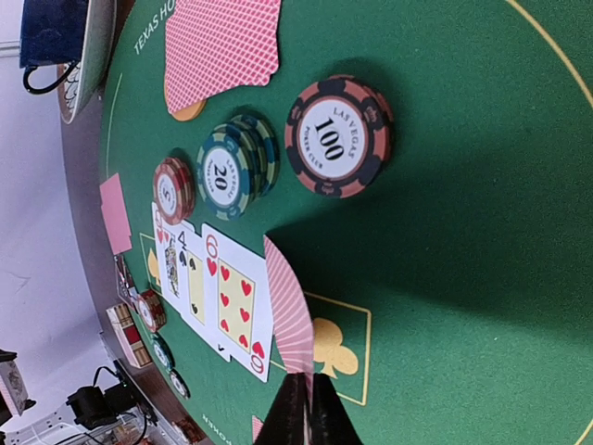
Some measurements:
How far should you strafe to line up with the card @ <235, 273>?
left by 0.038 metres
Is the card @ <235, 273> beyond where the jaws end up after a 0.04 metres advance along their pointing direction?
yes
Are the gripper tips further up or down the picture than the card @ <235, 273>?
down
